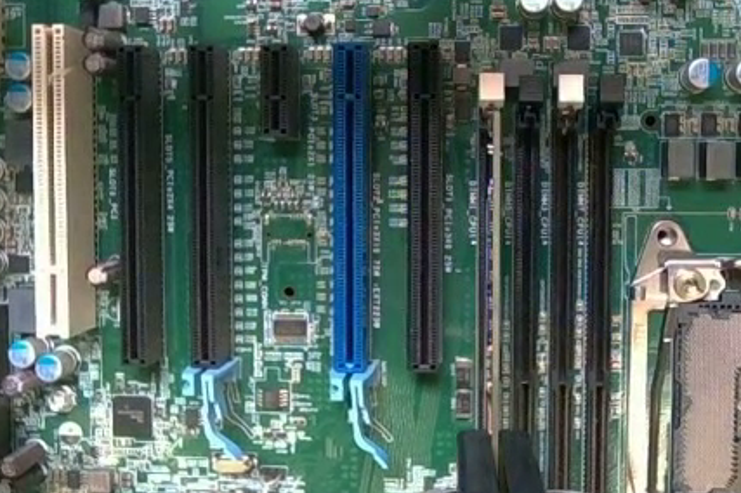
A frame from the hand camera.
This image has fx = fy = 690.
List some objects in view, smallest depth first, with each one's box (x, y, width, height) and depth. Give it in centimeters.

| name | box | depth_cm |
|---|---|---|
| cylindrical capacitor | [679, 57, 39, 37] | 18.3 |
| white expansion slot | [31, 24, 64, 315] | 18.4 |
| black memory slot | [116, 47, 49, 319] | 18.9 |
| black expansion slot | [406, 42, 38, 331] | 19.0 |
| black memory slot | [187, 47, 47, 319] | 19.0 |
| cylindrical capacitor | [35, 345, 45, 39] | 19.3 |

